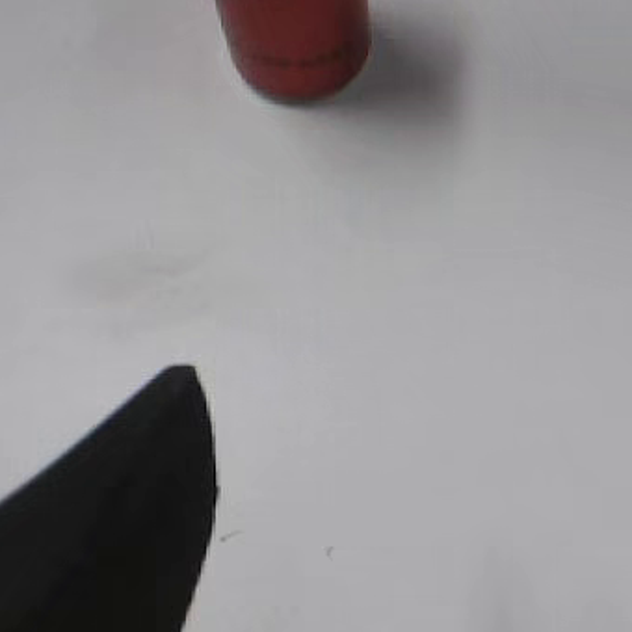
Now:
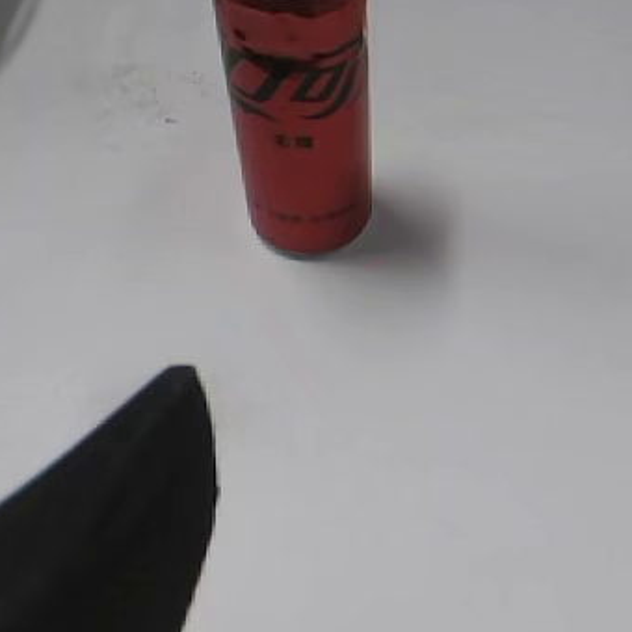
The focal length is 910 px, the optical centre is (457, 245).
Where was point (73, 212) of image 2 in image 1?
[25, 47]
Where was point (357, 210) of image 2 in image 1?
[353, 49]
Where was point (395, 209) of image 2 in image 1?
[397, 39]
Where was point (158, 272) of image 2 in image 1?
[129, 121]
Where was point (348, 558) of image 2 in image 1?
[352, 447]
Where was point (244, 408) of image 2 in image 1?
[234, 282]
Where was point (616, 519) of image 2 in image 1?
out of view
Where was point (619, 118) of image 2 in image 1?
out of view
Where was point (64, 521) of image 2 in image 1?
on the gripper
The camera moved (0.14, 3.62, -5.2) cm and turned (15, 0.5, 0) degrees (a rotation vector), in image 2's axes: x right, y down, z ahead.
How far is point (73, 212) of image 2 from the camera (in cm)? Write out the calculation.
Match in image 1: (25, 47)
Lens distortion: small
Corrected for the turn = (25, 47) rotated by (-15, -0.5, 0) degrees = (25, 288)
Disparity in y = 288 − 212 = 76 px
Pixels from centre = 288 − 245 = 43 px
Depth = (focal length × move down − pixels from centre × move ahead) ÷ disparity = (910 × 3.62 − 43 × (-5.2)) ÷ 76 = (3294.2 − (-223.6)) ÷ 76 = 3517.8 ÷ 76 = 46.3 cm
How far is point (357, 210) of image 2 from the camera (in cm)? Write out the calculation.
Match in image 1: (353, 49)
Lens distortion: small
Corrected for the turn = (353, 49) rotated by (-15, -0.5, 0) degrees = (347, 290)
Disparity in y = 290 − 210 = 80 px
Pixels from centre = 290 − 245 = 45 px
Depth = (focal length × move down − pixels from centre × move ahead) ÷ disparity = (910 × 3.62 − 45 × (-5.2)) ÷ 80 = (3294.2 − (-234)) ÷ 80 = 3528.2 ÷ 80 = 44.1 cm
